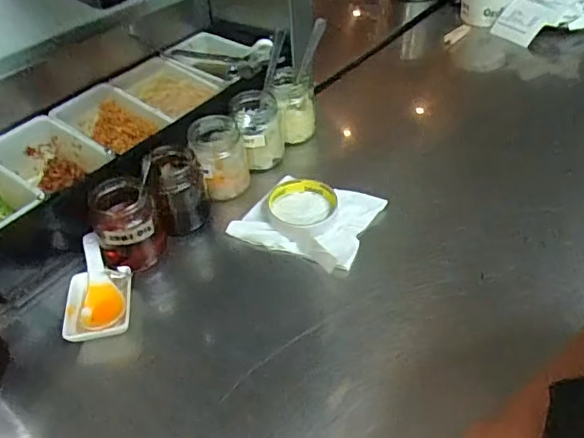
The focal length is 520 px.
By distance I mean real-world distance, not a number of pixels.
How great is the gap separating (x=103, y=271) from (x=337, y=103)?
20.98 inches

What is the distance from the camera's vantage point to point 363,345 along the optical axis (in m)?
0.478

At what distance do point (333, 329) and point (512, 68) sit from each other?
669 mm

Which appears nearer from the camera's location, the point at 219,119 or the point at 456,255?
the point at 456,255

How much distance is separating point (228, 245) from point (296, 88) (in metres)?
0.243

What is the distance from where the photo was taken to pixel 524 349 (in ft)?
1.469

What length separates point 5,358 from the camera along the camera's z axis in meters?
0.494

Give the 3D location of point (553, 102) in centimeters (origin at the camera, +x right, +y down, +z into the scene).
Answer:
(49.9, -22.1, 99.8)

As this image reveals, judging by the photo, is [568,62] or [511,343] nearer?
[511,343]

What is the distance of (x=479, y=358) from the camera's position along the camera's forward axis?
44.9cm

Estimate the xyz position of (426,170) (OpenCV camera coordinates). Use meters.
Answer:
(0.293, -0.104, 1.137)

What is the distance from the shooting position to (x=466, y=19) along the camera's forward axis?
3.102 feet

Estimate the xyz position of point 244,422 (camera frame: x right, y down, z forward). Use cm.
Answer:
(-4.0, 16.9, 43.7)

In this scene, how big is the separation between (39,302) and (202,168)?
22.0 cm

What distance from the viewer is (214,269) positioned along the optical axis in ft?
1.952

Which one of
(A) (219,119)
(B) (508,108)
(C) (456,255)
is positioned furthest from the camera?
(B) (508,108)

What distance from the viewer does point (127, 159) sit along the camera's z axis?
22.80 inches

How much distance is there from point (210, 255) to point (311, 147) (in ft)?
0.690

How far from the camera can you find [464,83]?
95.9 centimetres

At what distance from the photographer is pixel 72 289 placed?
0.521 m

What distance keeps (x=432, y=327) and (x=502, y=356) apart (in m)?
0.064

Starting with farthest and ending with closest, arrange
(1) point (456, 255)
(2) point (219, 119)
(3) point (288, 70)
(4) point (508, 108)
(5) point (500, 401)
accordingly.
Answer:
(4) point (508, 108), (3) point (288, 70), (2) point (219, 119), (1) point (456, 255), (5) point (500, 401)

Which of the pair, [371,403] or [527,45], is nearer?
[371,403]
